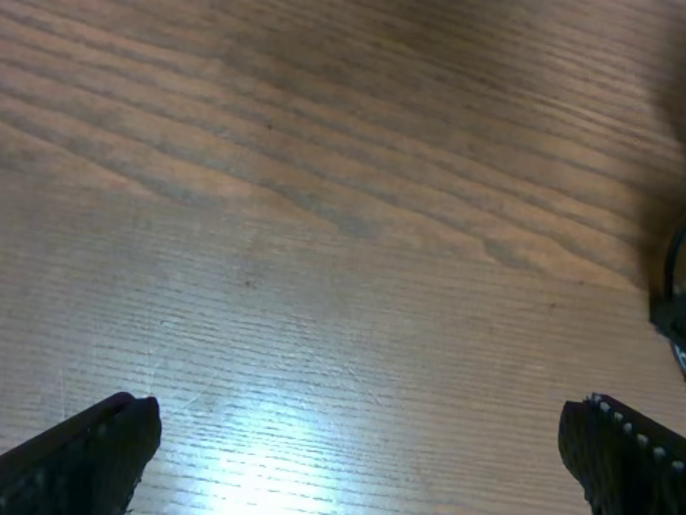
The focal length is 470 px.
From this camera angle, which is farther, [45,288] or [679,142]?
[679,142]

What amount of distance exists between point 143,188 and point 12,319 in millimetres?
88

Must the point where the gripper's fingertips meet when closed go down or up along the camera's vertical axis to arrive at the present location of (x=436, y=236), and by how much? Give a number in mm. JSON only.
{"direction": "up", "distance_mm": 45}

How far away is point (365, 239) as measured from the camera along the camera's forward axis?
24.1cm

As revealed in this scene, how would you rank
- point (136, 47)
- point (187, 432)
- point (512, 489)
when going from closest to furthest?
point (136, 47) < point (187, 432) < point (512, 489)

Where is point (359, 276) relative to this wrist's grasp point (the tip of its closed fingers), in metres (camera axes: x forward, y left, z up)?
(0.147, -0.005, 0.024)

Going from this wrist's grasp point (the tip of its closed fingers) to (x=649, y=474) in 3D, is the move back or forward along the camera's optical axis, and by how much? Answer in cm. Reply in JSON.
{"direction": "back", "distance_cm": 2.2}

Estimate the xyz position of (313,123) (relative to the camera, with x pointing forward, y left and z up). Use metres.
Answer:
(0.231, 0.014, 0.066)

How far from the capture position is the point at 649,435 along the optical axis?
0.242 ft

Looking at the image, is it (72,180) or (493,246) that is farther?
(493,246)

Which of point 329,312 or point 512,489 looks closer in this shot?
point 329,312

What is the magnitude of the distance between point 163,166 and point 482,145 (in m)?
0.16

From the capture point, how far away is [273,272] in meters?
0.24

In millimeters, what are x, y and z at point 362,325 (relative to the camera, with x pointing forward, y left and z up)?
(245, -10, -36)

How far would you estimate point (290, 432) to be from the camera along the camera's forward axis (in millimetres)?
247

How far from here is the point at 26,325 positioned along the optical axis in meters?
0.23

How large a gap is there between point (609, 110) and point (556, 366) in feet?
0.48

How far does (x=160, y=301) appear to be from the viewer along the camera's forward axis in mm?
232

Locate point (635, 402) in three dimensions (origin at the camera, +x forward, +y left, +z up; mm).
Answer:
(271, -177, -88)

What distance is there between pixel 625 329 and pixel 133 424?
26.8 centimetres

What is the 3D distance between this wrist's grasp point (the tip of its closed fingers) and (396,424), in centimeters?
17.1

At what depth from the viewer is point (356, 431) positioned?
9.91 inches

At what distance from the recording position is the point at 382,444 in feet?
0.83

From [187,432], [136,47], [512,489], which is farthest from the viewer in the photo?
[512,489]

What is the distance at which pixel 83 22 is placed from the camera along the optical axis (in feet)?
0.70

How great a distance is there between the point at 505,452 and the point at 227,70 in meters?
0.25

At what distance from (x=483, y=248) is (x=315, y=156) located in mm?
102
